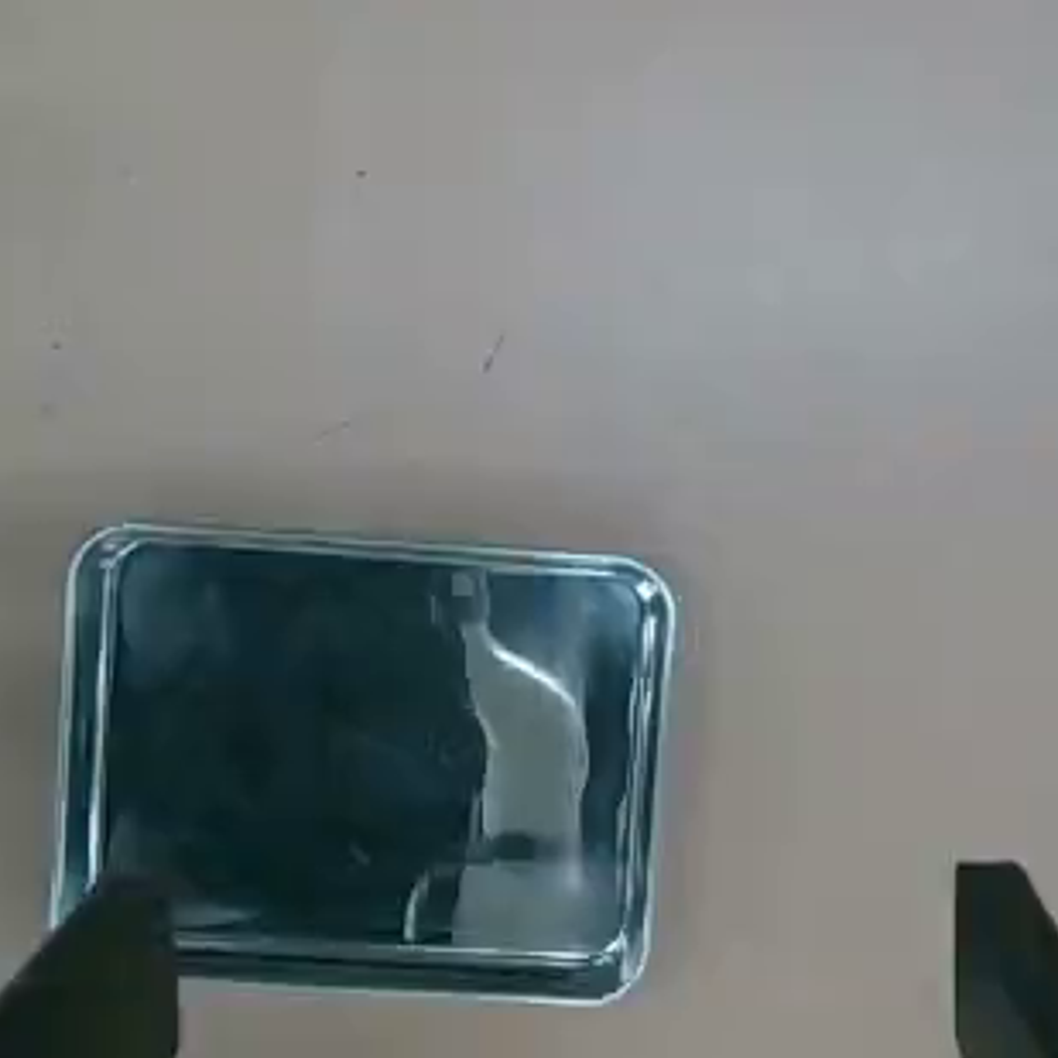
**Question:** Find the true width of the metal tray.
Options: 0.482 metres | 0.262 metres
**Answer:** 0.262 metres

